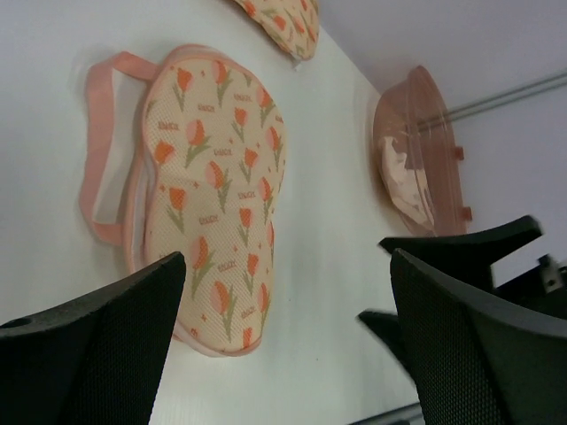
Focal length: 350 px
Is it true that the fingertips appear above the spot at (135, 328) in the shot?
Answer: Yes.
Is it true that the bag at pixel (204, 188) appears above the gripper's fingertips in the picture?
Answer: Yes.
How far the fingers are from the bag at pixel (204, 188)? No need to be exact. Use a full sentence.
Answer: The gap from the gripper tips to the bag at pixel (204, 188) is around 20 cm.
